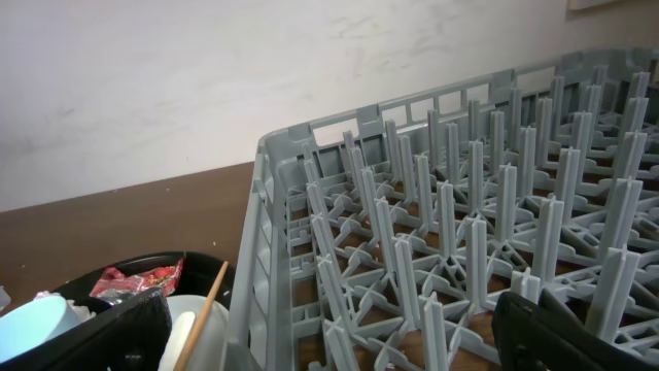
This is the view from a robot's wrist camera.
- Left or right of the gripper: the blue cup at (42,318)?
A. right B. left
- B.
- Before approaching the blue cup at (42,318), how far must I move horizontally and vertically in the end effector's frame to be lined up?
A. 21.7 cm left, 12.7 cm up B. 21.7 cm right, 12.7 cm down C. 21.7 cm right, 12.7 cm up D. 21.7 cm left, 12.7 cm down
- D.
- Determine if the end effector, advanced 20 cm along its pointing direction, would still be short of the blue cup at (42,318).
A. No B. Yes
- A.
